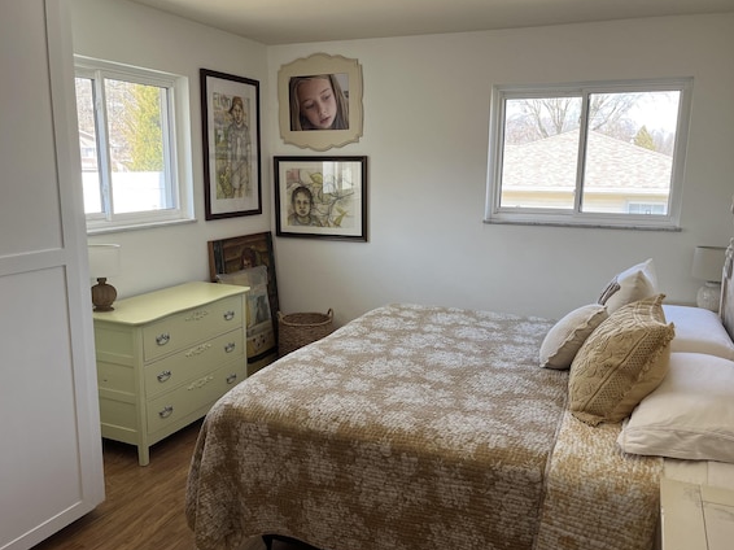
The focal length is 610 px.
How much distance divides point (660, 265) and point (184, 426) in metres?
3.00

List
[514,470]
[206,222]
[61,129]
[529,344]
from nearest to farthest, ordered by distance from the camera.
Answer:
[514,470] → [61,129] → [529,344] → [206,222]

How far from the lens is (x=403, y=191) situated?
173 inches

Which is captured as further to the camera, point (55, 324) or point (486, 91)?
point (486, 91)

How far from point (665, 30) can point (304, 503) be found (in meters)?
3.35

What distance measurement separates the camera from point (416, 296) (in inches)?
176

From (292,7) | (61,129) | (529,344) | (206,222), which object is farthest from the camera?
(206,222)

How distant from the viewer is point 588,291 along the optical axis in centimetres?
399

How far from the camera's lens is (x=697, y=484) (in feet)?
5.32

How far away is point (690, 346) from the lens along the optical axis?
2.47 meters

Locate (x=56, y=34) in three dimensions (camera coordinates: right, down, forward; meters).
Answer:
(-1.13, -0.87, 2.21)

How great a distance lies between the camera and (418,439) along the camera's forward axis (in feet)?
6.33

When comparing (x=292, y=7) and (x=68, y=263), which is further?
(x=292, y=7)

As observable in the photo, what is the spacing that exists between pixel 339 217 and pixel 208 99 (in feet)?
4.11

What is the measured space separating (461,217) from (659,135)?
1328mm

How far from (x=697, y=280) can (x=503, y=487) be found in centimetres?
258

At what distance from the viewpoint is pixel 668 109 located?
3.78 meters

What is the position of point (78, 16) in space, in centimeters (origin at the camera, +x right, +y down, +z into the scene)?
(-146, -131, 308)

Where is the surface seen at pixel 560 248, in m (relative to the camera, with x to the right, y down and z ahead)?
(1.28, -0.17, 4.02)

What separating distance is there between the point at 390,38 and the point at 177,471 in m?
3.10

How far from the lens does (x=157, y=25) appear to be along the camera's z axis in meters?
3.56

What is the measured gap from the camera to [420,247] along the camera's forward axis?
4.39 metres

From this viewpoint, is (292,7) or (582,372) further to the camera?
(292,7)
